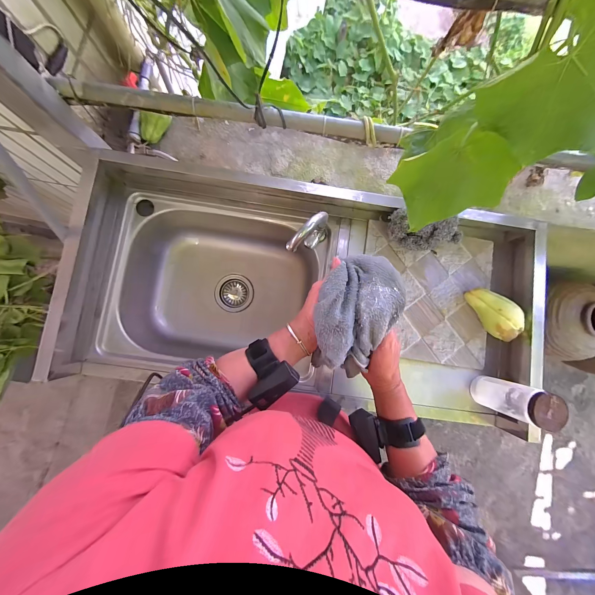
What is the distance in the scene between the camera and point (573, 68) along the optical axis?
191 millimetres

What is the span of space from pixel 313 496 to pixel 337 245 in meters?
0.491

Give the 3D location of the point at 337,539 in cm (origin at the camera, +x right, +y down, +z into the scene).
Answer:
(3.1, 18.7, 20.4)

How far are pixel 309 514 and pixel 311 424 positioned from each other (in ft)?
0.383

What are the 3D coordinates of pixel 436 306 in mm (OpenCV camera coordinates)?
(314, 21, 594)

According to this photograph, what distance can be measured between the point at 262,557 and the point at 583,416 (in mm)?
1786

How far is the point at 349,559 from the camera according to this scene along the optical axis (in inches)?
7.62

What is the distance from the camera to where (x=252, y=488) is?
0.209 m

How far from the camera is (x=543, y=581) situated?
1.161 meters

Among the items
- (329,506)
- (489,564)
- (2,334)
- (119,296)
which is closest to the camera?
(329,506)

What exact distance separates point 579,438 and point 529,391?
127.0 centimetres

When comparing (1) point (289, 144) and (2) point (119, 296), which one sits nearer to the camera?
(2) point (119, 296)

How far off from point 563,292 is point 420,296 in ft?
2.328

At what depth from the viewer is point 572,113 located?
0.686ft

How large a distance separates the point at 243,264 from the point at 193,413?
517 mm

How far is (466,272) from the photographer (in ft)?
1.977

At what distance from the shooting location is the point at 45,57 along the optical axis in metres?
0.488

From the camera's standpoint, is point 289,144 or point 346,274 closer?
point 346,274

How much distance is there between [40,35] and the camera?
470mm

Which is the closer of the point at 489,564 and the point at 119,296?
the point at 489,564

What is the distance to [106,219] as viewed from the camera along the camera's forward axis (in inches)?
23.11

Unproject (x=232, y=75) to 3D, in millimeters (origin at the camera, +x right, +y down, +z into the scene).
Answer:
(-150, -516, 611)

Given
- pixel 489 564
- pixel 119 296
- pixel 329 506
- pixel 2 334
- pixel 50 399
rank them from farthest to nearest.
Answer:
pixel 50 399, pixel 2 334, pixel 119 296, pixel 489 564, pixel 329 506
